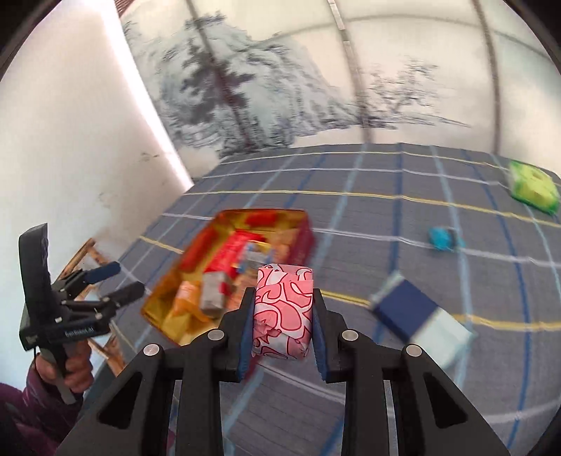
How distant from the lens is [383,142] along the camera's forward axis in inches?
25.52

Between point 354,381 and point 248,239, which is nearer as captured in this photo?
point 354,381

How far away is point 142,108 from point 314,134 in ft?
3.193

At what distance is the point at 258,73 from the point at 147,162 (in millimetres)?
785

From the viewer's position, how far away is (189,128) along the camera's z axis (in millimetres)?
907

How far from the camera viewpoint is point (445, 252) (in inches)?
9.15

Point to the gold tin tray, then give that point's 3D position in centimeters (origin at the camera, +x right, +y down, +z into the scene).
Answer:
(159, 305), at (-18.7, 10.4, 28.2)

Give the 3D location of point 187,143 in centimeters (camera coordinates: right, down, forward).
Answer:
(-49.7, -49.9, 98.5)

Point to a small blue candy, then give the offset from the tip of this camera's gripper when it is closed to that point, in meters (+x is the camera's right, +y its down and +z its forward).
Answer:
[444,238], offset (0.211, -0.035, 0.094)

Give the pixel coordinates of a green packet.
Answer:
(533,188)

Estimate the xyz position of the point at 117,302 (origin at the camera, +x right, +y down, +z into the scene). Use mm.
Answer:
(-158, 63, 157)

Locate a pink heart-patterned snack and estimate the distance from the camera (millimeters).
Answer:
[283,312], 103 millimeters

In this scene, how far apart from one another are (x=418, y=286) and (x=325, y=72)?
700 mm

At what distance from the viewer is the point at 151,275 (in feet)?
1.277

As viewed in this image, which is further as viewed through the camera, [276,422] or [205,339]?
[276,422]

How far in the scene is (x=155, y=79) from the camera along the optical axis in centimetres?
72.4

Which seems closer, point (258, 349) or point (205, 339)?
point (205, 339)

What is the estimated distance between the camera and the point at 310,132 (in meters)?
0.745

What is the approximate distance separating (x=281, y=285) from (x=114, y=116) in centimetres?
126.3

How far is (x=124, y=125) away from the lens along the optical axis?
31.93 inches

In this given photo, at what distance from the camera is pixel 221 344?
0.073 m
